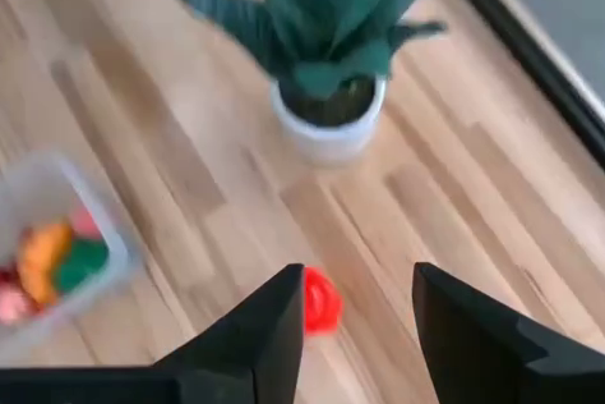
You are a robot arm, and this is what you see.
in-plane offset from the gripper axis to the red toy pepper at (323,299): Left by 1.1 cm; down by 13.2 cm
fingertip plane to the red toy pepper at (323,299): 19.7 cm
